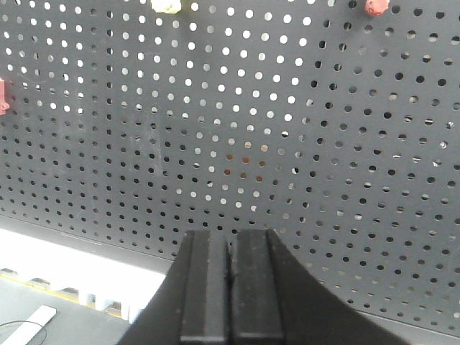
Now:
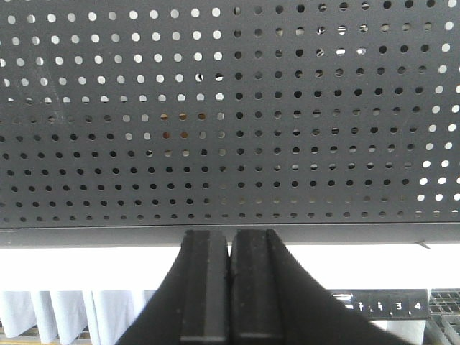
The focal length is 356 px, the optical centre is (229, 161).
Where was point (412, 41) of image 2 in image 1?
out of view
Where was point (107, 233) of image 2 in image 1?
[173, 262]
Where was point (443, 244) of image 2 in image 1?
out of view
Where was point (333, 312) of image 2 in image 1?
on the gripper
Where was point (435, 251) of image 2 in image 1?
out of view
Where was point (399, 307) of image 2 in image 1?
out of view
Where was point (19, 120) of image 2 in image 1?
[122, 161]
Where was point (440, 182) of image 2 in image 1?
out of view
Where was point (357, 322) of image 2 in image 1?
on the gripper
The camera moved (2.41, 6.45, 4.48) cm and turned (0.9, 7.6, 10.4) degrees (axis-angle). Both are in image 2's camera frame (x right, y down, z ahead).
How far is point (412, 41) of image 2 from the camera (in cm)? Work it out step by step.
Match in image 1: out of view, so can't triangulate
Depth: about 27.3 cm
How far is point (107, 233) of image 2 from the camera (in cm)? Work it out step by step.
Match in image 1: (173, 262)
Lens distortion: small
With the camera's turn undone = (173, 262) rotated by (-0.9, -7.6, -10.4) degrees = (144, 284)
Disparity in y = 284 - 233 = 51 px
Pixels from centre = 284 - 161 = 123 px
Depth = (focal length * move down - pixels from centre * move ahead) / disparity = (356 * 6.45 - 123 * 4.48) / 51 = (2296.2 - 551.04) / 51 = 1745.16 / 51 = 34.2 cm
